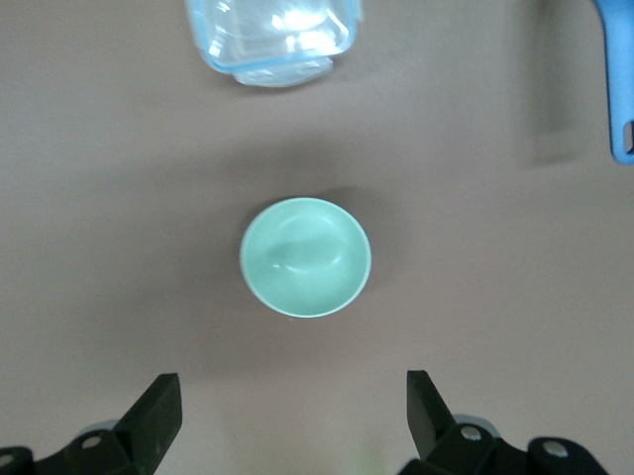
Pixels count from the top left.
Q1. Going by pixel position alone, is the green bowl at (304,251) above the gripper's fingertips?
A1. yes

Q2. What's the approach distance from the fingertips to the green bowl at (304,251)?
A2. 28.0 centimeters

